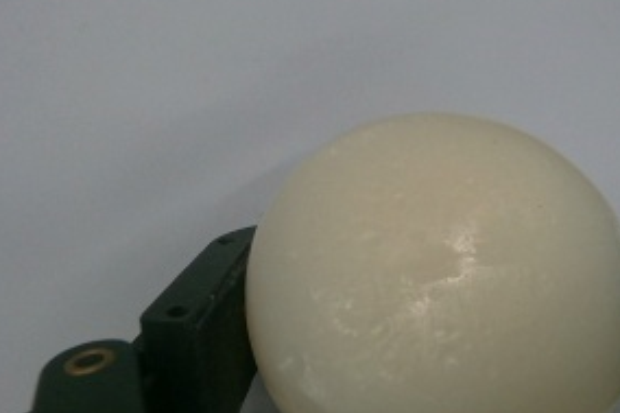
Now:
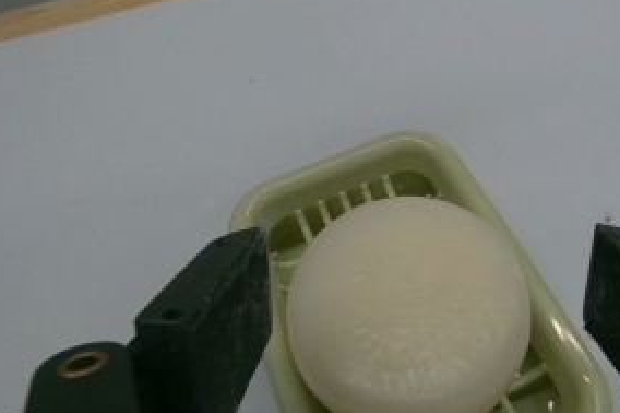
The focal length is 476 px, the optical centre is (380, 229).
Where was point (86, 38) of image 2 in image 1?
out of view
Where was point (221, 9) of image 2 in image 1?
out of view
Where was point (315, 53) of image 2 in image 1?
out of view
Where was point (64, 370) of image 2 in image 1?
on the gripper
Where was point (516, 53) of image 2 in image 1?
out of view
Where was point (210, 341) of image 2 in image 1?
on the gripper
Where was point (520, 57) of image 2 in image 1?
out of view
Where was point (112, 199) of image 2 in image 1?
out of view
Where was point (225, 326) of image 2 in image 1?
on the gripper
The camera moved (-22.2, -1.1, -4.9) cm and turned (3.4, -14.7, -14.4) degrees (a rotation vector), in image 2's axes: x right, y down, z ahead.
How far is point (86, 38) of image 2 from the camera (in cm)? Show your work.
Match in image 1: out of view, so can't triangulate
Depth ≈ 26.9 cm
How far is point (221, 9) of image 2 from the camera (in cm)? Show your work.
Match in image 1: out of view, so can't triangulate
Depth ≈ 27.3 cm
